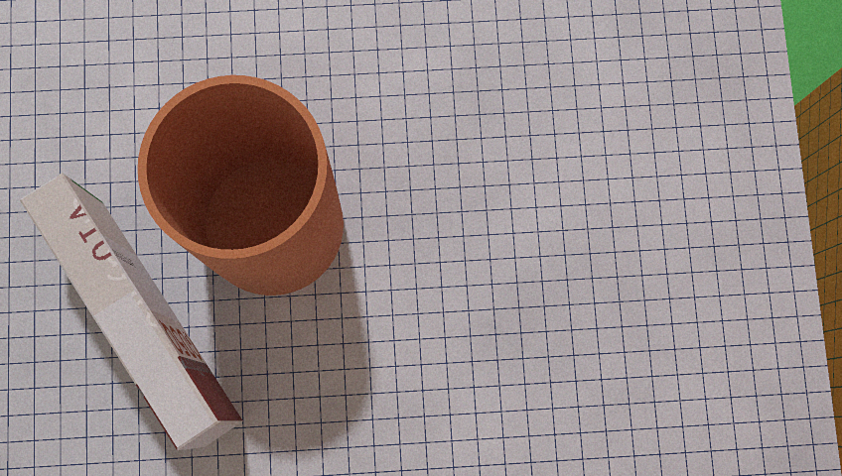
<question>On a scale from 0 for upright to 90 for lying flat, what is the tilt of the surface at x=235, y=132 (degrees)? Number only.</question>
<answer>0</answer>
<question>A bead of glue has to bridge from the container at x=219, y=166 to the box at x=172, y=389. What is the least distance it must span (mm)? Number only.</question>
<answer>24</answer>
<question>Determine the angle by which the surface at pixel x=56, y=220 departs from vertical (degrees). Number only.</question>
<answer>90</answer>
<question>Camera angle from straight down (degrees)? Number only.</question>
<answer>10</answer>
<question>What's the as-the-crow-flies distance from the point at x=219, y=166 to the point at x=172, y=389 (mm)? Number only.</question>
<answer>97</answer>
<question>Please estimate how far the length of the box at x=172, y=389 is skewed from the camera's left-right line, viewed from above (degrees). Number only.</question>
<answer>56</answer>
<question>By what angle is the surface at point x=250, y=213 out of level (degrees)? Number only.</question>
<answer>0</answer>
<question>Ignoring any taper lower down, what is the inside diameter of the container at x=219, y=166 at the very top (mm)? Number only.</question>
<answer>57</answer>
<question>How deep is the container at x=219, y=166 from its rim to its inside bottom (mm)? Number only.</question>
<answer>101</answer>
